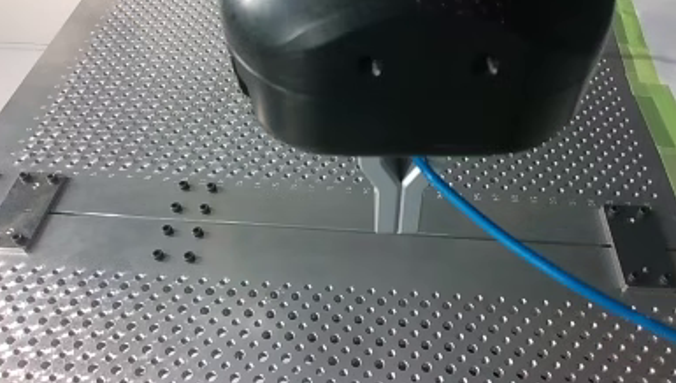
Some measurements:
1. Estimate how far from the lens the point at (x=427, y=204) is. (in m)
0.564 m
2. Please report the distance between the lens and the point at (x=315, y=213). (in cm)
55.8 cm
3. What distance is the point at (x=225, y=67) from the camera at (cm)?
72.2 cm
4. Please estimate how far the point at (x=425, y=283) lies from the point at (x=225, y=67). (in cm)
40.8 cm
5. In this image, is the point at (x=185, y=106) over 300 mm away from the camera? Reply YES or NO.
YES
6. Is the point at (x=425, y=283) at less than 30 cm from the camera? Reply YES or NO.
NO
